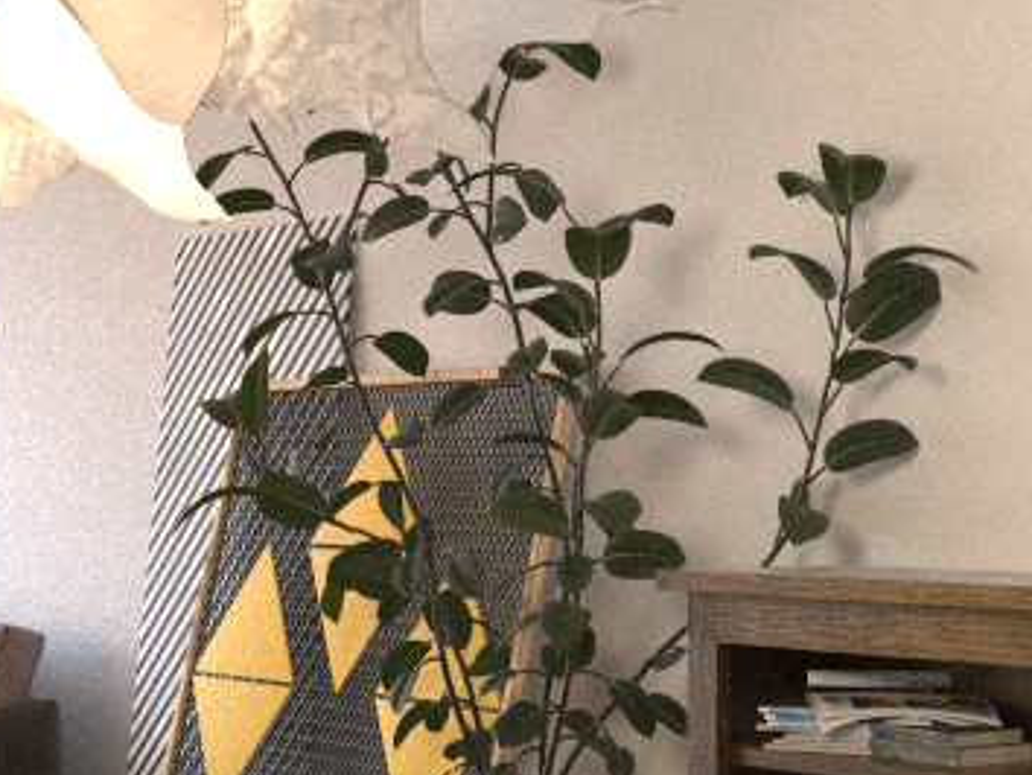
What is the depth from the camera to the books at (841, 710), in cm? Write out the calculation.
Opposite edges: (760, 714), (943, 701)
Real size across the line of sight ≈ 33.9 cm
Size in pixels = sqrt((943 - 760)^2 + (714 - 701)^2) = 183 px
Focal length ≈ 2580 px
Depth = focal length * real size / size in pixels = 2580 * 33.9 / 183 = 477.9 cm
